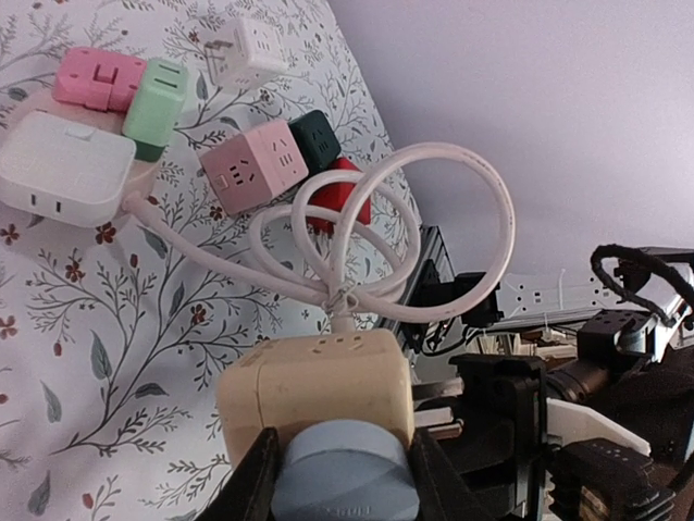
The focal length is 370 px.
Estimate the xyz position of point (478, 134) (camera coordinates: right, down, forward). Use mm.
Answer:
(251, -241, 653)

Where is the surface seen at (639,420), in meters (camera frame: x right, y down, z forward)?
(0.169, 0.093, 0.155)

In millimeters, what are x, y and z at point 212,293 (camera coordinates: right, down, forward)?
(-109, 27, 287)

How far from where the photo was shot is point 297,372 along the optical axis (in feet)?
0.319

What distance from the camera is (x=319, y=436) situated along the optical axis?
0.264 feet

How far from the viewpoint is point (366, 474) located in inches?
2.87

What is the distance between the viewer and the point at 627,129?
53.1 cm

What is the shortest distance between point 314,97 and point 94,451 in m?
0.464

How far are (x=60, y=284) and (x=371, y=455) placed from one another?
21.4 centimetres

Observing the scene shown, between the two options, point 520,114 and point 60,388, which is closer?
point 60,388

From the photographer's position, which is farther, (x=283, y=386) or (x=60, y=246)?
(x=60, y=246)

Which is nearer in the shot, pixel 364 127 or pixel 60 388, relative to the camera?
pixel 60 388

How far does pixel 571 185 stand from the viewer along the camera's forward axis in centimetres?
64.6

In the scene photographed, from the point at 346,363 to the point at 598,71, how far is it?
0.698 meters

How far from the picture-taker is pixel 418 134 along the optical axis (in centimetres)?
68.9

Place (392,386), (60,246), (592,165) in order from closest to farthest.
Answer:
(392,386), (60,246), (592,165)

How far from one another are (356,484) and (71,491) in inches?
8.40

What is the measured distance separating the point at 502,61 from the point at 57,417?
74.7 centimetres

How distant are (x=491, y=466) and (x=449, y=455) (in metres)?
0.029

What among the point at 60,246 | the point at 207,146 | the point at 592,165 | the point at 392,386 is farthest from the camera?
the point at 592,165

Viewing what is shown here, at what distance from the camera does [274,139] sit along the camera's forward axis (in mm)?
290

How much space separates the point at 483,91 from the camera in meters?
0.600

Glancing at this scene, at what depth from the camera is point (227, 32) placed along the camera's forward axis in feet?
0.934
